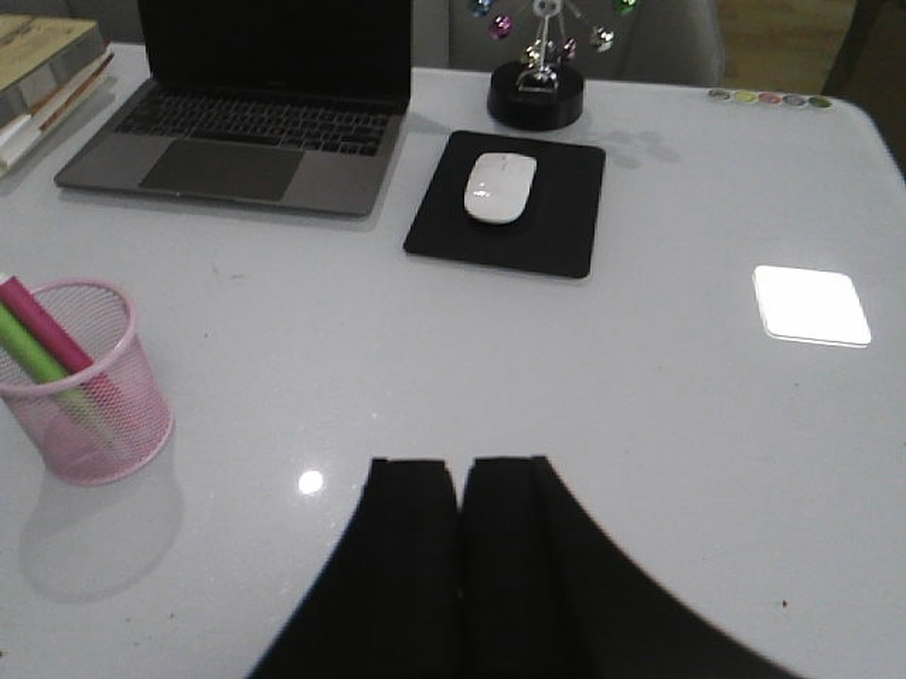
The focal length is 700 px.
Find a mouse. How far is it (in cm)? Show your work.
Location: (499, 184)
Edge pixels: (467, 179), (528, 194)
Apparent size = √((528 - 467)² + (194 - 179)²) = 63 px
Real size ≈ 5.9 cm
Depth = focal length × real size / apparent size = 700 × 5.9 / 63 = 65.6 cm
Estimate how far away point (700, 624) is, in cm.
7.4
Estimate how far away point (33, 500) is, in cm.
44.0
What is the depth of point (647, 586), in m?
0.081
